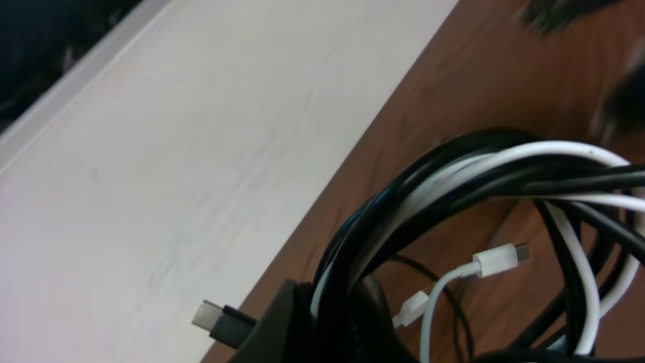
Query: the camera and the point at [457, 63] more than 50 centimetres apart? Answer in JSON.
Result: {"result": true}
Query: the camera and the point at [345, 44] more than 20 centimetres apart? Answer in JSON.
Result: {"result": true}
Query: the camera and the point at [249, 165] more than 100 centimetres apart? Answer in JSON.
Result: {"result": false}
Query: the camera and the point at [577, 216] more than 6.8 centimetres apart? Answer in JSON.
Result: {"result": true}
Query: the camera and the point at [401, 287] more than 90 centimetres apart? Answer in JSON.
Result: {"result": false}
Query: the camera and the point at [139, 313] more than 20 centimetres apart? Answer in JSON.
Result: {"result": true}
